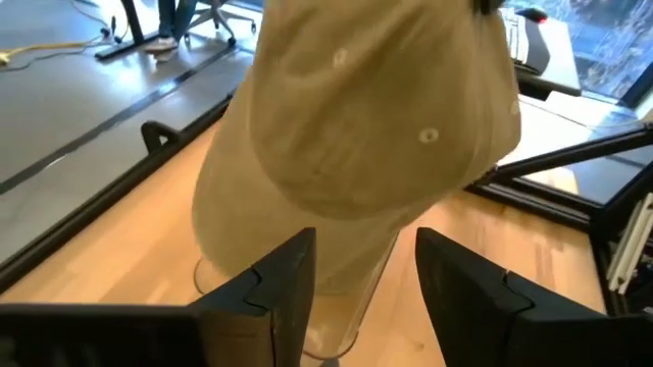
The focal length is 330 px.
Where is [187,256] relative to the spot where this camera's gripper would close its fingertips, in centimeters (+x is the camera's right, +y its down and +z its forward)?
(-20.4, 7.6, 33.8)

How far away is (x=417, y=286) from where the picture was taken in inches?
18.05

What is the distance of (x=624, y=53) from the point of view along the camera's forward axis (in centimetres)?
277.5

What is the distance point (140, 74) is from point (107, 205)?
7.619ft

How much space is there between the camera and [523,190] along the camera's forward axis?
61.0 centimetres

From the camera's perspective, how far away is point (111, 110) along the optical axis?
2.041 m

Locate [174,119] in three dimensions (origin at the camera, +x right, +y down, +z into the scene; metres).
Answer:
(-0.964, -0.419, 2.049)

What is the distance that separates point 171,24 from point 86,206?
2.689 m

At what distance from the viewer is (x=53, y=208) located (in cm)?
147.7

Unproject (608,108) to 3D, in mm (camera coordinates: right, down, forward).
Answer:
(2369, -666, 2773)

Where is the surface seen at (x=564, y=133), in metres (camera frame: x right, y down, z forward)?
(1.653, -0.379, 2.298)

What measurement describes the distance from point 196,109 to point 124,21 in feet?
4.670

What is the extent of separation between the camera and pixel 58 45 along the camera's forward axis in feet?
8.141

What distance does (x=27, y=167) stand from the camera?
1.626 meters

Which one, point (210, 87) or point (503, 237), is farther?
point (210, 87)

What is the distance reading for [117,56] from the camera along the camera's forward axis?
2510 millimetres

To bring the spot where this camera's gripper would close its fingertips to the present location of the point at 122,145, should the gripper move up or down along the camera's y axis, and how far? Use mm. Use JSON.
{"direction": "up", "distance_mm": 252}

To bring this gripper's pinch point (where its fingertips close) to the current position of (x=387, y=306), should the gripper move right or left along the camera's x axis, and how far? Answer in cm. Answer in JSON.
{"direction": "right", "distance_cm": 6.5}

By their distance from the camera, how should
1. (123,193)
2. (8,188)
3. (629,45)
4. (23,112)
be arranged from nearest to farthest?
(123,193) → (8,188) → (23,112) → (629,45)

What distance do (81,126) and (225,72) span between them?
1062mm

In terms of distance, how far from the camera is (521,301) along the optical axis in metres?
0.062

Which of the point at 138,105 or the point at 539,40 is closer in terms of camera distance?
the point at 539,40

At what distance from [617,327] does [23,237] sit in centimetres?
186.9

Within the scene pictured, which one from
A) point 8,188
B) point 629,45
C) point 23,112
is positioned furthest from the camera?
point 629,45

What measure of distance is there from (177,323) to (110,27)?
3529mm

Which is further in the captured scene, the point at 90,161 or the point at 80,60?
the point at 80,60

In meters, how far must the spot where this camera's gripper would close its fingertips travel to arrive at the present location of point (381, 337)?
0.341
